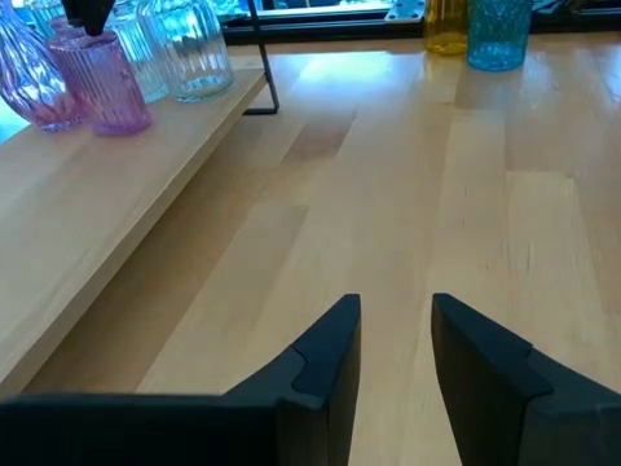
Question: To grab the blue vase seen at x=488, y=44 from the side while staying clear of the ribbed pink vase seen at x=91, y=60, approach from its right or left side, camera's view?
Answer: Right.

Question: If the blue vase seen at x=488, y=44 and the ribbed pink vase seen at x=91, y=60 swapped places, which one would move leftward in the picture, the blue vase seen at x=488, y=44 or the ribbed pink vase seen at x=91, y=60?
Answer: The blue vase.

